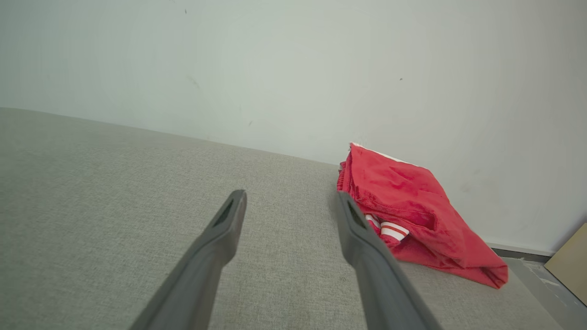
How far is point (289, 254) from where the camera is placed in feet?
0.78

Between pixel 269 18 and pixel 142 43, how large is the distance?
0.33 m

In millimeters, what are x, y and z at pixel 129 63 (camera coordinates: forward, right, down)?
(588, -433, -268)

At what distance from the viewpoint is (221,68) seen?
0.59 metres

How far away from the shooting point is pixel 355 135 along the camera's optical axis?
0.66 metres

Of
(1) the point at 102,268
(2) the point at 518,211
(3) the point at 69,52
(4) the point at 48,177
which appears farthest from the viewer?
(2) the point at 518,211

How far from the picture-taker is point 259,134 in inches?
26.21

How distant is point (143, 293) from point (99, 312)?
32mm

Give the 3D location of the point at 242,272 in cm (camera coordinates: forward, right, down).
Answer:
(21.0, -4.6, 10.1)

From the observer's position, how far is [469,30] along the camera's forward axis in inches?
20.90

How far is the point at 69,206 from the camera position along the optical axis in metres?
0.24

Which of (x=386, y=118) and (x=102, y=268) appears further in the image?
(x=386, y=118)

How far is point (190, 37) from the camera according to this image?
21.94 inches

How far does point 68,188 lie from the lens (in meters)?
0.27

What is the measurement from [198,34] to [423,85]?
0.59 meters

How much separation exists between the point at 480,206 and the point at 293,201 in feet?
2.61

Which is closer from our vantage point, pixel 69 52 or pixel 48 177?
pixel 48 177

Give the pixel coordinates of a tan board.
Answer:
(571, 261)
